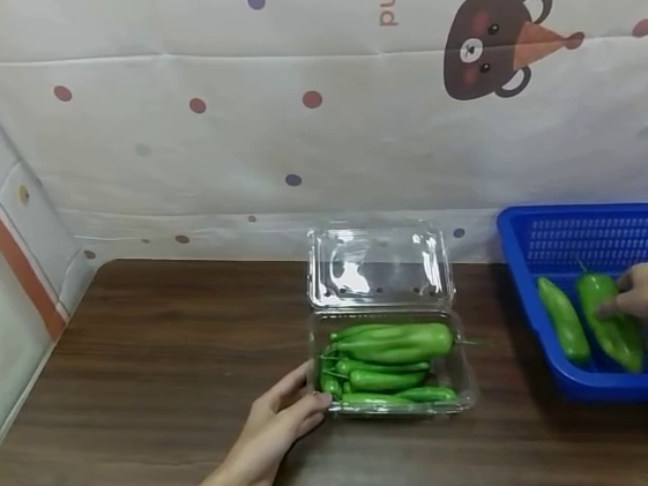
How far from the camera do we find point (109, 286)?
757mm

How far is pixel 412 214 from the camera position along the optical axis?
2.265ft

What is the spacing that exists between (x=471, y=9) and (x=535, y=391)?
0.442 m

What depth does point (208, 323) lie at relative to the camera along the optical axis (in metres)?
0.718

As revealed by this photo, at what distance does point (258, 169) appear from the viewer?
61.9 centimetres

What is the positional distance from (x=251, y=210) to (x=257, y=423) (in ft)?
0.931

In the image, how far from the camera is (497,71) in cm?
50.0

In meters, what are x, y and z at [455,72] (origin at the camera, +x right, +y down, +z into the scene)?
(0.125, -0.181, 0.498)

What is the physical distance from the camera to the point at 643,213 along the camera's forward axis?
26.61 inches

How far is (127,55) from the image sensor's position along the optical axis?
494 mm

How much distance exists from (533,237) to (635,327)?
0.514ft

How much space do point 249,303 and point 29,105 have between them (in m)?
0.392

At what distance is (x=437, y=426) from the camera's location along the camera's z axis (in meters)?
0.589

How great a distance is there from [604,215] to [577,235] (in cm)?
4.1

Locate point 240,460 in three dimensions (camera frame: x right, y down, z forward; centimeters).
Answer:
(-7.2, 20.3, 47.6)

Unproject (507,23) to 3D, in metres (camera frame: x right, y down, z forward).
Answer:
(0.162, -0.215, 0.458)

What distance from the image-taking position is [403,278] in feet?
2.237

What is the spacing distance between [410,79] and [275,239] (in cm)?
32.4
